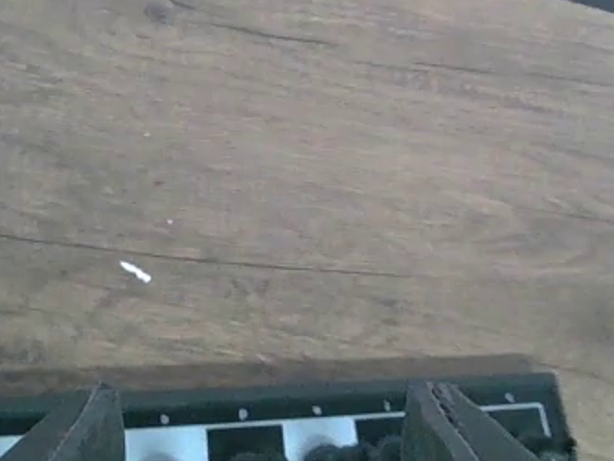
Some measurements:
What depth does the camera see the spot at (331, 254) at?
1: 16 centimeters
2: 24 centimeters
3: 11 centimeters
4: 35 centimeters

4

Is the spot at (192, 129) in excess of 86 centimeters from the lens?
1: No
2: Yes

1

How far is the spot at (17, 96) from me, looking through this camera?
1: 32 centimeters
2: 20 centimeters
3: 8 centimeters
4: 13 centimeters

1

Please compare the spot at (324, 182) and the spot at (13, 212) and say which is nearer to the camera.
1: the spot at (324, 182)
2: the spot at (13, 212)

2

